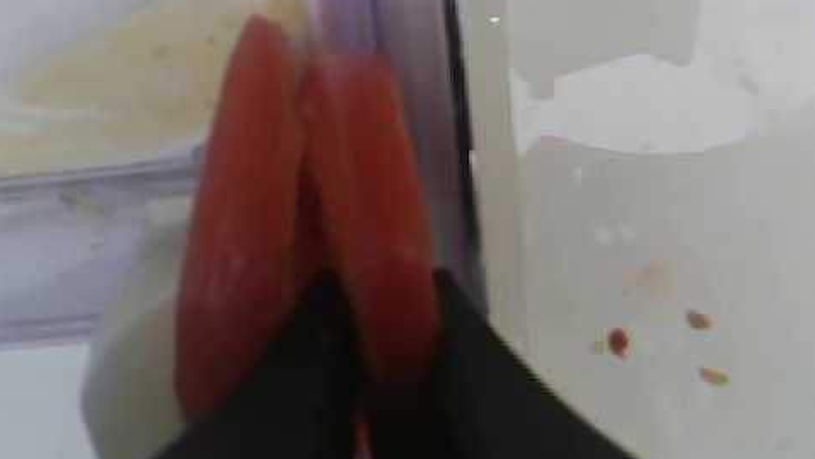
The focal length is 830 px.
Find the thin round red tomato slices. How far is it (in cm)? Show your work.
Position in the image: (374, 203)
Edge pixels: (339, 56), (411, 382)
Span in pixels = √((411 − 339)² + (382 − 56)²) = 334 px
True span ≈ 4.1 cm
Depth = focal length × true span ÷ span in pixels = 830 × 4.1 ÷ 334 = 10.2 cm
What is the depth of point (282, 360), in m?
0.090
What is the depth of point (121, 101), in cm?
14.6
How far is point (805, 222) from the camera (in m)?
0.150
